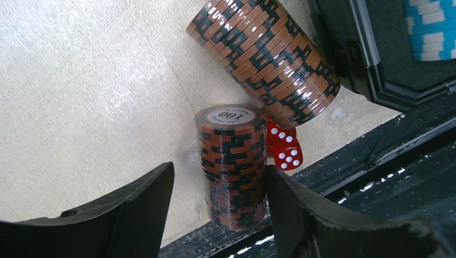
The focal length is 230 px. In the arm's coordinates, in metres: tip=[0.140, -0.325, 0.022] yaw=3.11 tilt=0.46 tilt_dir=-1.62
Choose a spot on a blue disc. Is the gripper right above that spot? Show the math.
Blue disc: pixel (439, 27)
Where the gripper would land: (219, 168)
Gap right in the picture: about 0.073 m
Gap up in the picture: about 0.082 m
Picture right, in the arm's axes = (cos(yaw), sin(yaw)) = (cos(3.11), sin(3.11)) = (-1.000, 0.032)
Picture up, in the arm's axes = (-sin(yaw), cos(yaw)) = (-0.032, -1.000)
Move = gap right * picture right + gap up * picture up = 0.073 * (-1.000, 0.032) + 0.082 * (-0.032, -1.000) = (-0.076, -0.080) m
New position = tip + move = (0.140, -0.325) + (-0.076, -0.080) = (0.064, -0.405) m
Distance to move = sqrt((-0.076)^2 + (-0.080)^2) = 0.110 m
Lined up (within 0.02 m)? 0.110 >= 0.02, so no
